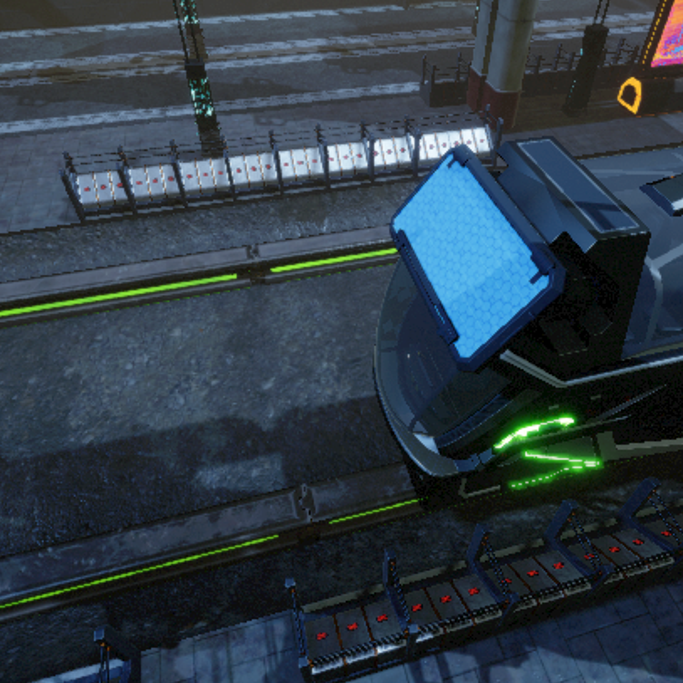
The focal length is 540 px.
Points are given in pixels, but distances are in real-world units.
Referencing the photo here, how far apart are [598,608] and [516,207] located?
5.43 m

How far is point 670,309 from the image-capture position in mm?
6453

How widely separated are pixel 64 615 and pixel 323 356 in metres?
6.30

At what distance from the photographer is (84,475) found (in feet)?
32.4

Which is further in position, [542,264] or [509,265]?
[509,265]

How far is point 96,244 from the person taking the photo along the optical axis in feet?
44.7

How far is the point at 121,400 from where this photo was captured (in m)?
11.0

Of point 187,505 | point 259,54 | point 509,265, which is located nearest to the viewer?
point 509,265

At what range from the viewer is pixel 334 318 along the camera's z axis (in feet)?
40.8

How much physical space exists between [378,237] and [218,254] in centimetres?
385

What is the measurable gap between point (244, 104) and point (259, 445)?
12.4 meters

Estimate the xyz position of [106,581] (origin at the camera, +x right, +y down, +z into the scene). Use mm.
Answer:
(-3535, 3663, 8357)

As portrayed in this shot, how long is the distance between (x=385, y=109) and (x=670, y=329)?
1358 centimetres

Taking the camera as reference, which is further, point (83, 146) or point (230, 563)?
point (83, 146)

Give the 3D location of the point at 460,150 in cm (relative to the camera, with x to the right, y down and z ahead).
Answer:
(136, -214, 600)

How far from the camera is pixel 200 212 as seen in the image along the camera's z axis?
1387 centimetres

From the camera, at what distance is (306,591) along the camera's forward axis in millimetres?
7799

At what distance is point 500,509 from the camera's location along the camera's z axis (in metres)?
8.88

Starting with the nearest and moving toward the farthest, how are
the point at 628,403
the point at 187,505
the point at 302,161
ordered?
the point at 628,403 < the point at 187,505 < the point at 302,161

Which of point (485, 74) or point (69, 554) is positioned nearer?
point (69, 554)

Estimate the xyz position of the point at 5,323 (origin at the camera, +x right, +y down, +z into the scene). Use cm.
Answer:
(-738, -39, 1248)

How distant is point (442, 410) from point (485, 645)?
3.05 meters

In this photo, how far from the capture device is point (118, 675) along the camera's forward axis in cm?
653
